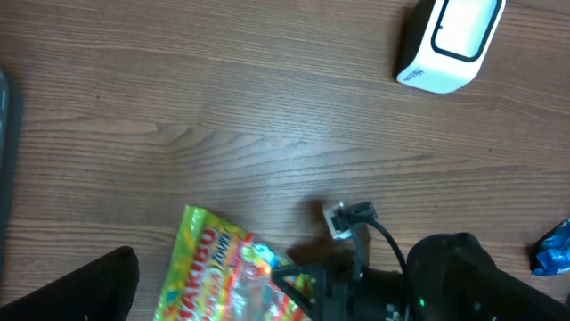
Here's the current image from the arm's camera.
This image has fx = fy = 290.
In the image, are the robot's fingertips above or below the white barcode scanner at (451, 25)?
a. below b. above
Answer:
a
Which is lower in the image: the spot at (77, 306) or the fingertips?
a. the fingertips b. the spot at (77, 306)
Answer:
b
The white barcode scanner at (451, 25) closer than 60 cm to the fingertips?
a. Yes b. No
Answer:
a
